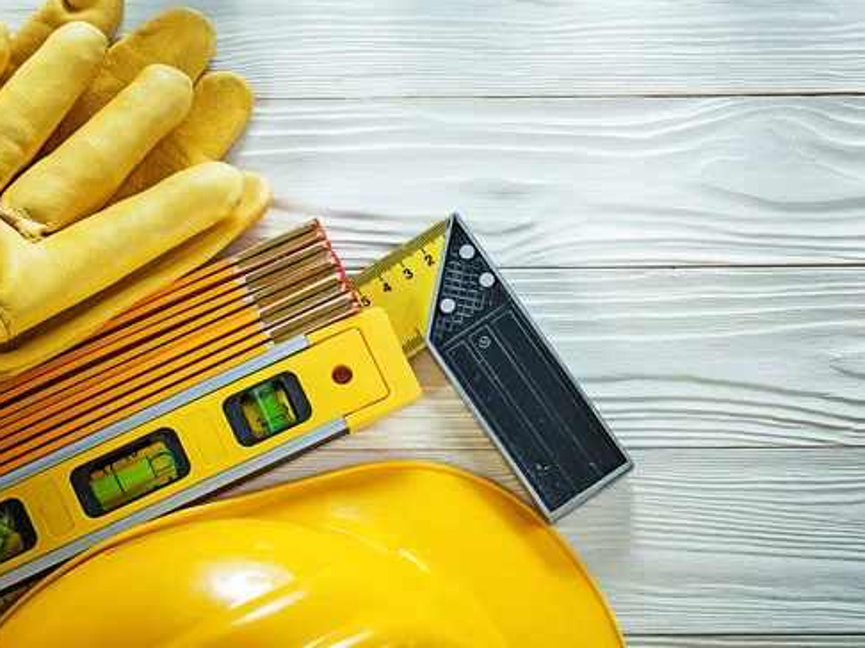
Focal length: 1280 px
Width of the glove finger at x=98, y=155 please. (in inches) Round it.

approximately 1 inch

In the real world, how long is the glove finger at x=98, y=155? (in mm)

approximately 86 millimetres

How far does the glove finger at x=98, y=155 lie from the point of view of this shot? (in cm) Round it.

approximately 48 centimetres

